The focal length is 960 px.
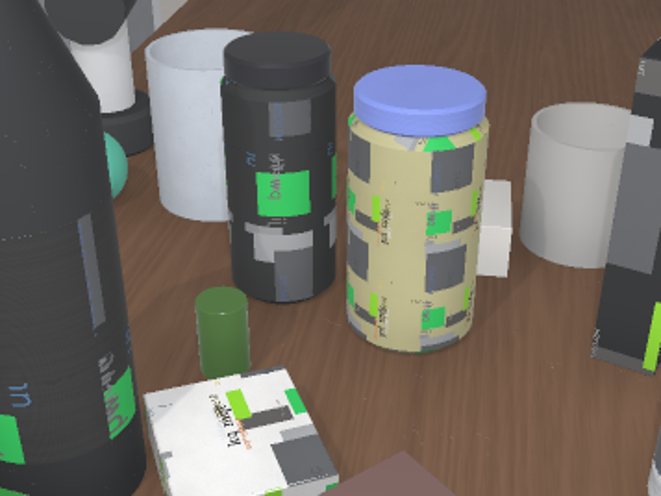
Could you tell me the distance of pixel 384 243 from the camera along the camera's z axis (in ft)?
1.67

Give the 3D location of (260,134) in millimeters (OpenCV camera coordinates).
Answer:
(-38, -62, 528)

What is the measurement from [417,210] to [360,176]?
0.04 m

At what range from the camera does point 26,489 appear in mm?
420

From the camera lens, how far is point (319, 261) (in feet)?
1.90

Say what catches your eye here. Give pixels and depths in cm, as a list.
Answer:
- box (234, 454): 43.6 cm
- cylinder (223, 332): 50.8 cm
- jar (415, 206): 49.2 cm

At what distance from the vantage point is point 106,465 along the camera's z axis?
1.408 ft

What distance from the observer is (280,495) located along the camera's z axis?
1.377ft

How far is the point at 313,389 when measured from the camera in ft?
1.70

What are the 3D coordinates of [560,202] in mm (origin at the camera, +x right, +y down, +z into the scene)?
(146, -29, 610)

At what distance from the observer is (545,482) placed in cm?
45.7

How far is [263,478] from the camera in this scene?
1.388 ft
